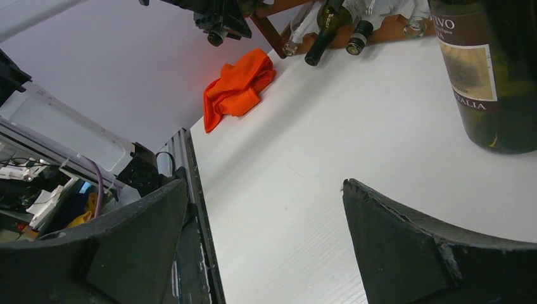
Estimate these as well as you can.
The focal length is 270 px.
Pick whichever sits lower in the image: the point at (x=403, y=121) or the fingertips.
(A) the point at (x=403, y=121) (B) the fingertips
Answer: B
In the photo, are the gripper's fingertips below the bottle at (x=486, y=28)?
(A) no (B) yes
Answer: B
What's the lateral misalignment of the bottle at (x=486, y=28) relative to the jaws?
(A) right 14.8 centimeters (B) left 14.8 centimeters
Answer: A
